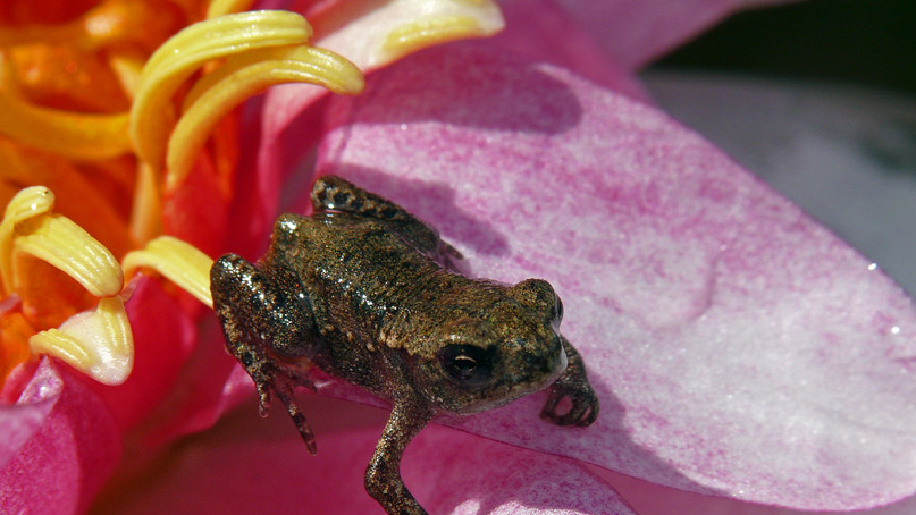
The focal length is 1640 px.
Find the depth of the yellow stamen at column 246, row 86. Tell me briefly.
Around 0.081 m.

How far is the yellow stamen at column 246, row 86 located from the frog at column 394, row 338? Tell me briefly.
The distance is about 0.017 m.

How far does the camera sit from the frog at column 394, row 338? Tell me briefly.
The camera is 0.073 m from the frog at column 394, row 338.

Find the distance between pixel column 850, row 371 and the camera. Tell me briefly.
About 0.080 m.

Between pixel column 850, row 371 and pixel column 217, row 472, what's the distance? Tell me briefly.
My estimate is 0.034 m.

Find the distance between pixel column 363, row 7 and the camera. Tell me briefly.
About 0.084 m.

